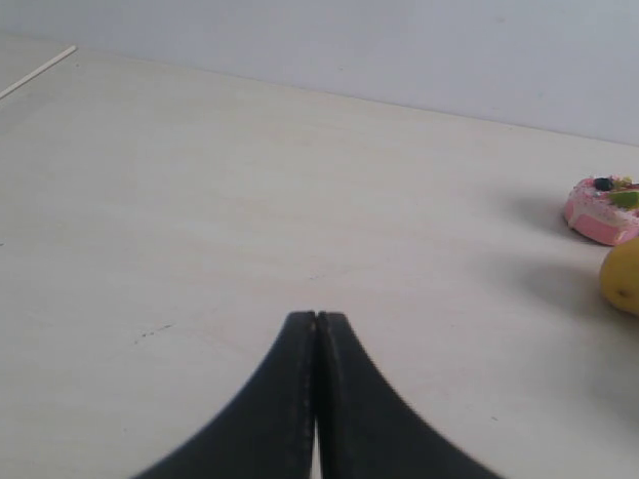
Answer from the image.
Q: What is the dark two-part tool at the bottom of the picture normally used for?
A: Gripping and picking things up
Q: Say how far the spot at pixel <572, 18> is from the lemon seen at <626, 278>. Give it in cm.
A: Approx. 35.1cm
Q: Could you figure out which of the spot at pixel <138, 198> and the spot at pixel <559, 370> is farther away?
A: The spot at pixel <138, 198>
Q: which of the lemon seen at <626, 278> and the pink cake toy seen at <604, 209> does the camera see from farther away
A: The pink cake toy
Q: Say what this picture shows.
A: A dark gripper reaches over a mostly bare, pale table with a pink cake-like object and a rounded yellow object at the right edge.
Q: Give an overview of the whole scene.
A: A pale, lightly marked tabletop fills most of the view, and it is largely empty. At the right edge there is a pink round item with a colourful top, and nearer the camera a rounded yellow object that is partly cut off. A dark gripper points into the scene from the bottom, and a thin light-coloured strip lies at the upper left.
